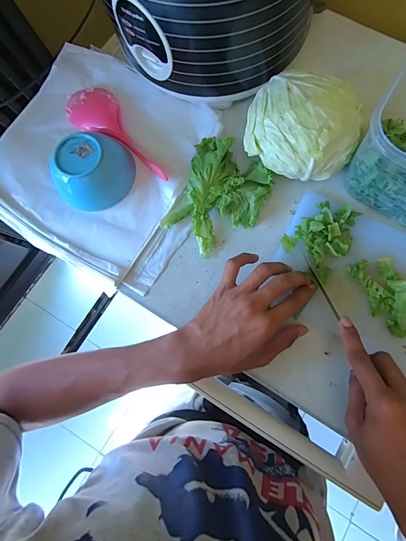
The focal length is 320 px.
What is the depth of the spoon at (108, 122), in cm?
41.3
